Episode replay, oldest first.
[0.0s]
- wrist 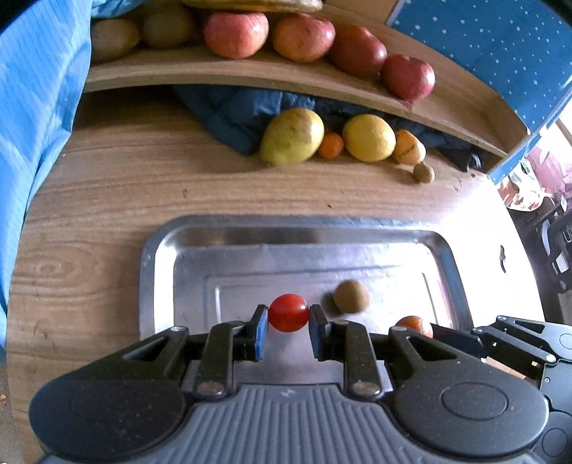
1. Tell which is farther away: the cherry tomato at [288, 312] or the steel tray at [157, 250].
The steel tray
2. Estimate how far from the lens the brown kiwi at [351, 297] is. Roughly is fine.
Approx. 19 cm
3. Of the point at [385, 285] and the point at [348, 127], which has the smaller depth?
The point at [385, 285]
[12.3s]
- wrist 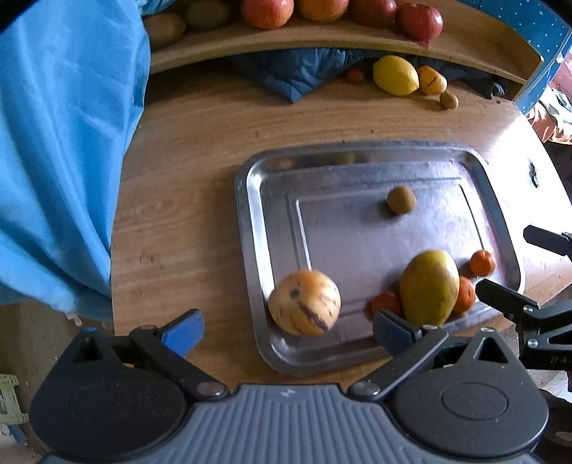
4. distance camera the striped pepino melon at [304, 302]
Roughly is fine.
Approx. 17 cm
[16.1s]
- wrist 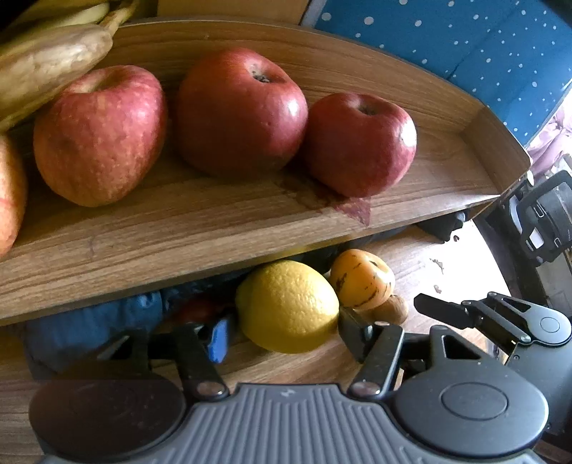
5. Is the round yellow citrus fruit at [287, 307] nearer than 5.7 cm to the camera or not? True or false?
False
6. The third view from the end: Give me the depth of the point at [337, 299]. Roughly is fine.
Approx. 19 cm
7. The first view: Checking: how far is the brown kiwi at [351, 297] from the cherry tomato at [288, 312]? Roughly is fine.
Approx. 6 cm
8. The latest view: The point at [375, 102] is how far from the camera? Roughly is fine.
Approx. 12 cm
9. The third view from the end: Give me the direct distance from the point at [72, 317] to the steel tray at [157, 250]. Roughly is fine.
Approx. 9 cm
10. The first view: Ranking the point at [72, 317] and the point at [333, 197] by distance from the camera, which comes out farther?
The point at [333, 197]
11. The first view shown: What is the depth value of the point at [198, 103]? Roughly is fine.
Approx. 23 cm
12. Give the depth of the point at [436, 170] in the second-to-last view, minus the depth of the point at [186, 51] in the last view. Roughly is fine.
16 cm
